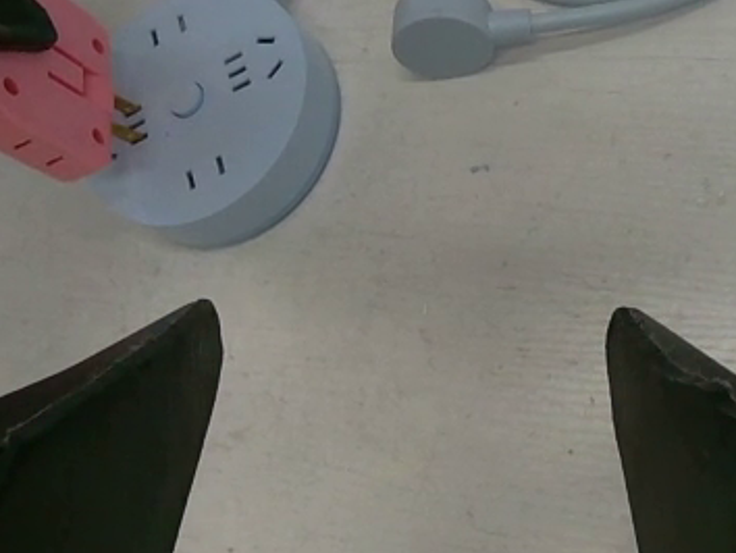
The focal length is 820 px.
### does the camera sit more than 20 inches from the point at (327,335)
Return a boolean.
false

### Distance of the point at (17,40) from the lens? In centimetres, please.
I'd say 26.0 centimetres.

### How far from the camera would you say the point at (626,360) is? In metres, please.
It's 0.132 metres away.

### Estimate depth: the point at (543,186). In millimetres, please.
It's about 280 millimetres away.

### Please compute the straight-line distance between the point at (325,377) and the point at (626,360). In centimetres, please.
The distance is about 17.4 centimetres.

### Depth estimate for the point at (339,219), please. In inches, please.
The depth is 12.1 inches.

